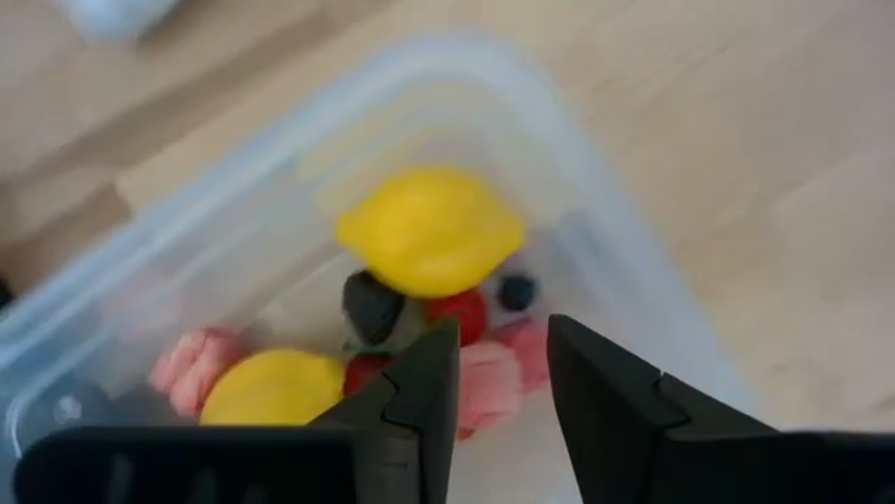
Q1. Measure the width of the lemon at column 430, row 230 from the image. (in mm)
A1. about 47mm

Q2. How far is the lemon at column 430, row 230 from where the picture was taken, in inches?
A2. about 5.6in

